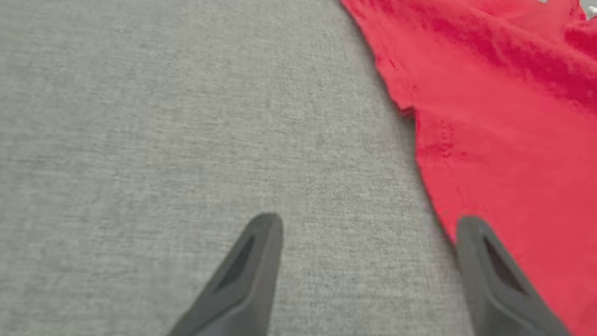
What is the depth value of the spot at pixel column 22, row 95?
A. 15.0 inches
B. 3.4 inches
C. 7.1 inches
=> C
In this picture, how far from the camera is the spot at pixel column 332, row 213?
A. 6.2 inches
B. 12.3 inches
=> A
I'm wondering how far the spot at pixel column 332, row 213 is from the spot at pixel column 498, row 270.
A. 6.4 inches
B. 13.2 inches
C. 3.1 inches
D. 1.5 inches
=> C
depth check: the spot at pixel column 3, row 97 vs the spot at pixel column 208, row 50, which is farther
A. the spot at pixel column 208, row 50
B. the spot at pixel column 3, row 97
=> A
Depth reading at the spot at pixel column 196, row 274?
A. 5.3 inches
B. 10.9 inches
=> A
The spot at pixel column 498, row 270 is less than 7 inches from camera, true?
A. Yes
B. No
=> A
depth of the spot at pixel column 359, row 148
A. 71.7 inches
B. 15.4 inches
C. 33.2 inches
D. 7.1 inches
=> D
